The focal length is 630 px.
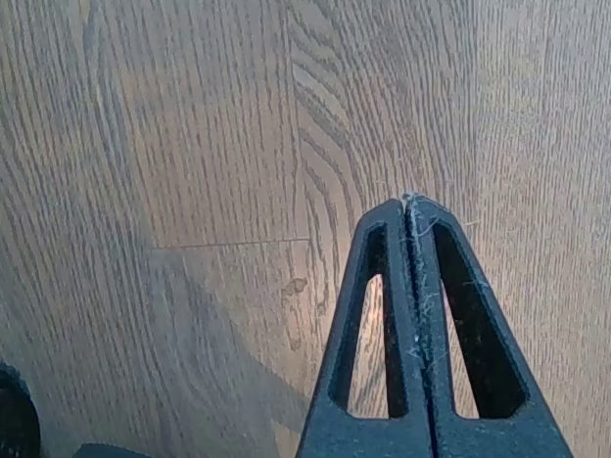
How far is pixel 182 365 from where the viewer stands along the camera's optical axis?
0.534m

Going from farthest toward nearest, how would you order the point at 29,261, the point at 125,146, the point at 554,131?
the point at 29,261, the point at 125,146, the point at 554,131

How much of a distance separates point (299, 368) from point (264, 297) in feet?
0.233

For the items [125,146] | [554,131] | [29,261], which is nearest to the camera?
[554,131]

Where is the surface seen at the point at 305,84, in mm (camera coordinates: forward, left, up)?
(437, -1, 98)

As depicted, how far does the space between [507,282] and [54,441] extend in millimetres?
422

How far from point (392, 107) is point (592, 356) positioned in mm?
261

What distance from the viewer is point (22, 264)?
513 mm

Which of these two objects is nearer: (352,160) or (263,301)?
(352,160)

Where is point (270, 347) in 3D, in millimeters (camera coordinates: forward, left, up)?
(519, 28, -99)

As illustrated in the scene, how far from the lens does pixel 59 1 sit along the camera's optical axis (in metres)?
0.433

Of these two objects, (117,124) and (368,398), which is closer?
(117,124)

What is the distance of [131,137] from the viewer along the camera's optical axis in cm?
46.4

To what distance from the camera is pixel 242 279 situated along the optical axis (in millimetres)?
498

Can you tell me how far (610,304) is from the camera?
0.473m

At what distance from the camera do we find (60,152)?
474 mm

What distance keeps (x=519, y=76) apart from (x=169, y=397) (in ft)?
1.255

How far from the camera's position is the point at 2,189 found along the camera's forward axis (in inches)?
19.25

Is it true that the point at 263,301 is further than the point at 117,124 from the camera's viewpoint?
Yes

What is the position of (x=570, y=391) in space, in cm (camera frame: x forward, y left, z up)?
(50.5, -22.1, -13.7)

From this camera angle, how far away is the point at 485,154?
0.441 metres

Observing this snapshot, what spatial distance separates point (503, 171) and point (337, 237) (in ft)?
0.432

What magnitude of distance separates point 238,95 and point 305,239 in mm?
117
